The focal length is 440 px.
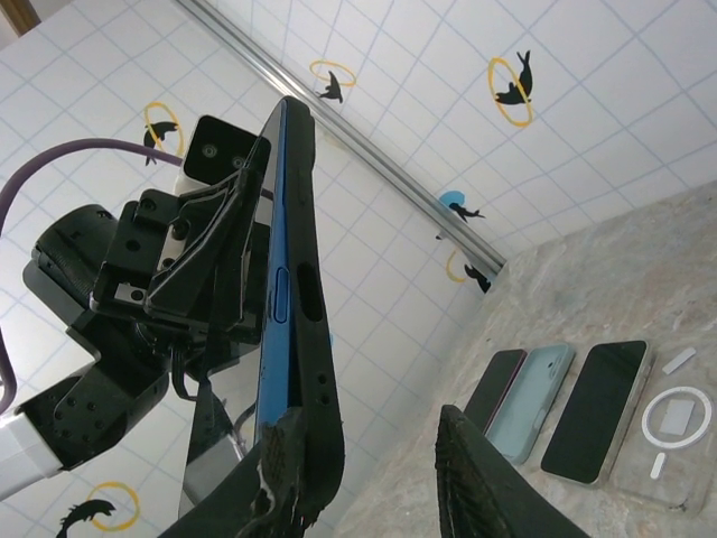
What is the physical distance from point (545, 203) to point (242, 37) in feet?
2.133

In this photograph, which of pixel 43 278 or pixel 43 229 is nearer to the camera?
pixel 43 278

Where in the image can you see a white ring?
(672, 432)

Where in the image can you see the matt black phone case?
(316, 381)

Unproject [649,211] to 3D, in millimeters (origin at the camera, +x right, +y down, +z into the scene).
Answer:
(379, -77, 575)

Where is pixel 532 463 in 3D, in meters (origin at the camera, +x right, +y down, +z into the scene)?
(0.170, 0.194, 0.435)

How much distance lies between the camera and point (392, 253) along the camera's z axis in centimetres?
88.6

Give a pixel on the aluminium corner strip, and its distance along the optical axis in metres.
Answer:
[336,118], 0.878 metres

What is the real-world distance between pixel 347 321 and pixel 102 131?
0.555 m

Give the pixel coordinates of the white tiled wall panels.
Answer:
(627,67)

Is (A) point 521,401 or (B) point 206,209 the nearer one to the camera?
(B) point 206,209

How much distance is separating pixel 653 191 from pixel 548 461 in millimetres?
399

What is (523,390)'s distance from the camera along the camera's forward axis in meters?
0.524

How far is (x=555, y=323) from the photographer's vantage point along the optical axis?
22.66 inches

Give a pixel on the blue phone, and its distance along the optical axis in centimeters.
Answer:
(275,370), 10.5 centimeters

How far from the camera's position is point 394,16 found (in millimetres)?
618

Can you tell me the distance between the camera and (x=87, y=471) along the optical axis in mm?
666

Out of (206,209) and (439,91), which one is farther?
(439,91)

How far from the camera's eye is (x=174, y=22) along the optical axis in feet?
2.757

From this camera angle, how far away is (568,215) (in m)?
0.715

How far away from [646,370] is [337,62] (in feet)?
2.151

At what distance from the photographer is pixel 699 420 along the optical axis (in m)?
0.322
